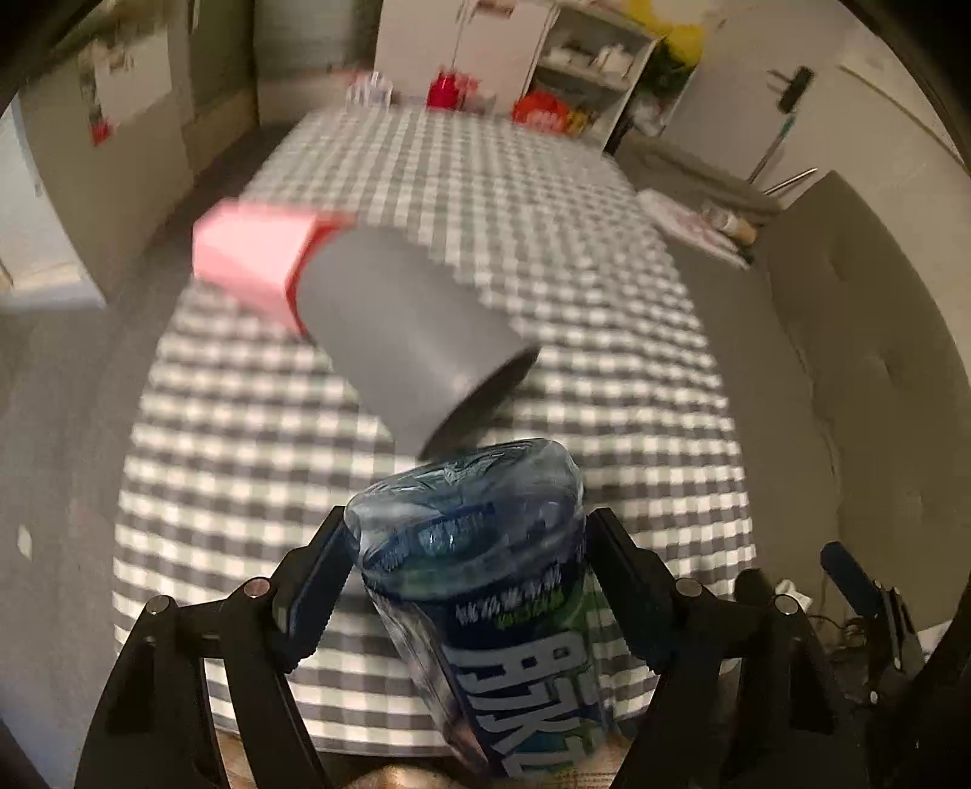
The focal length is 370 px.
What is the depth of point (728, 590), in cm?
17.5
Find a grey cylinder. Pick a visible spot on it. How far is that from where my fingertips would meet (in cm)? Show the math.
Where the fingertips would meet: pixel (471, 512), depth ≈ 13.1 cm
Grey cylinder: pixel (429, 360), depth ≈ 12.7 cm
Ahead = object depth - fingertip depth = 12.7 - 13.1 = -0.4 cm
Right of the fingertips ≈ -1.4 cm
Down from the fingertips ≈ -5.4 cm
Straight-line distance = √(ahead² + right² + down²) = √((-0.4)² + (-1.4)² + (-5.4)²) = 5.6 cm
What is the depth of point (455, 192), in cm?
27.3
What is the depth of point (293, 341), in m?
0.189
